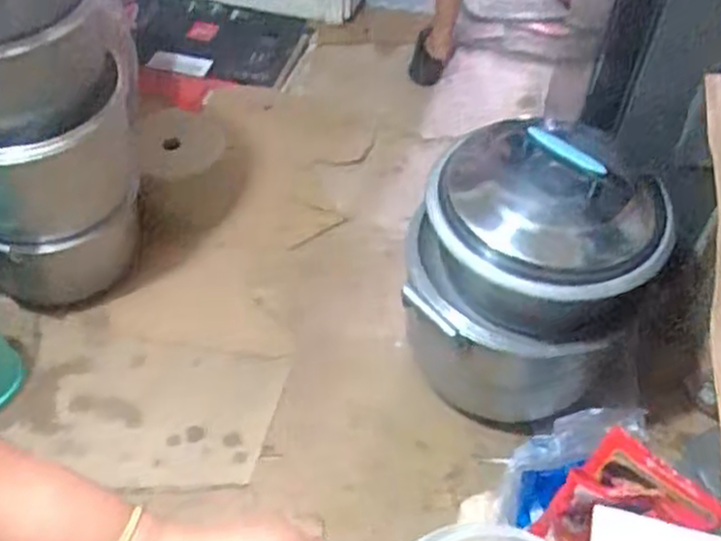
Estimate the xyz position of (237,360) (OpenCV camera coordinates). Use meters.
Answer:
(-0.245, 0.179, 1.514)

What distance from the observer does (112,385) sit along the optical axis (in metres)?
1.424

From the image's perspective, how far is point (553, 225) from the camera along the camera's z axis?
1189 mm

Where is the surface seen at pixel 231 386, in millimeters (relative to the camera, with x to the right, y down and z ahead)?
(-251, 224, 1471)

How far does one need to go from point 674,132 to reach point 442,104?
0.826 m

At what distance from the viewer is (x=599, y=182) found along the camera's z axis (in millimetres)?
1122

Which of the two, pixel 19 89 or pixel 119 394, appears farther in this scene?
pixel 119 394

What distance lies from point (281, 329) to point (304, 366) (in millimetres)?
104

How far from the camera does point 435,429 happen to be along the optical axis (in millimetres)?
1389

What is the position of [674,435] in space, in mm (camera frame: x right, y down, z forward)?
(587, 309, 1417)

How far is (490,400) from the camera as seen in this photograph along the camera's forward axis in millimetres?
1346

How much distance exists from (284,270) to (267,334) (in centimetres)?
16.9

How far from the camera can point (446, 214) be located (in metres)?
1.260

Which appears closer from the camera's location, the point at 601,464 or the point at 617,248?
the point at 601,464

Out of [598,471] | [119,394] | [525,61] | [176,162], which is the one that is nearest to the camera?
[598,471]

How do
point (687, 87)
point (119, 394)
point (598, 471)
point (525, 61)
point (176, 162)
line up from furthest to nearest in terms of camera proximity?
point (525, 61), point (176, 162), point (119, 394), point (687, 87), point (598, 471)

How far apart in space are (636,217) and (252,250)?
34.24 inches

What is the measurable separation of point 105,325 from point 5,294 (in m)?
0.207

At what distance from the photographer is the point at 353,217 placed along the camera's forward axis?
5.760ft

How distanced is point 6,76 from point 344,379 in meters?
0.781

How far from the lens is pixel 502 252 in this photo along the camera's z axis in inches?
45.79

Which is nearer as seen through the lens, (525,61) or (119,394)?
(119,394)

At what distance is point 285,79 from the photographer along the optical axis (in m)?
2.055
